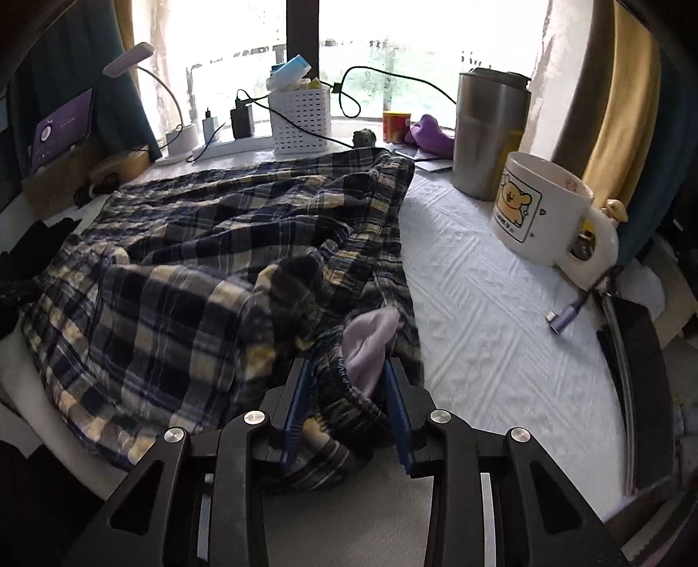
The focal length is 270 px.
(1) The point at (x=425, y=304) — depth, in millimeters? Number only.
Solution: 177
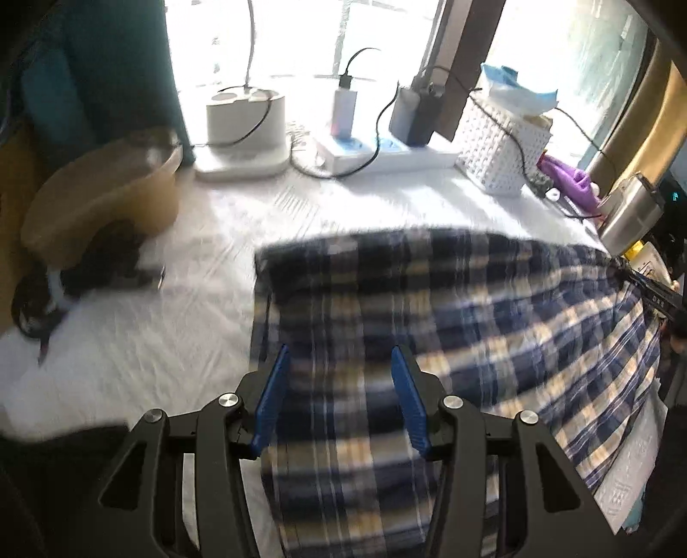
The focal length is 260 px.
(2) The point at (x=485, y=404) — depth, in millimeters? Number only.
Solution: 123
